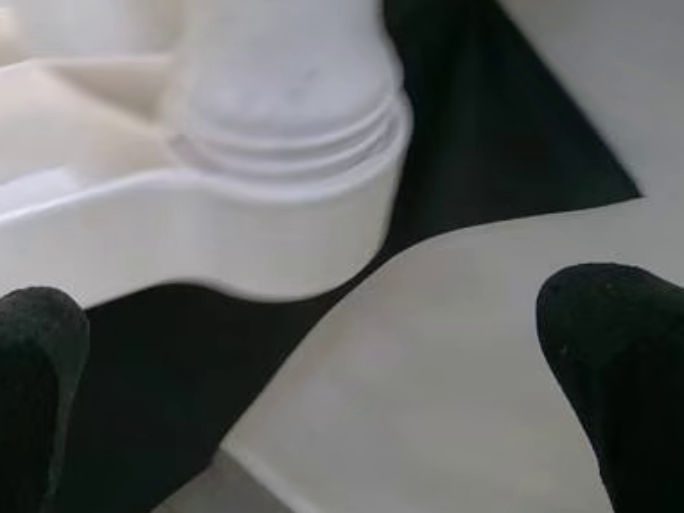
[INFO] the spot at column 614, row 501 depth: 91 millimetres
[INFO] camera depth of the spot at column 577, row 350: 96 millimetres
[INFO] the spot at column 652, row 307 z distance from camera: 86 millimetres
[INFO] the spot at column 587, row 180 camera range: 343 millimetres
[INFO] distance between the spot at column 263, row 454 and the spot at column 577, row 350: 827 millimetres
[INFO] the spot at column 578, row 293 range from camera: 99 millimetres
[INFO] far object the spot at column 263, row 454 vs the spot at column 523, row 31: The spot at column 263, row 454
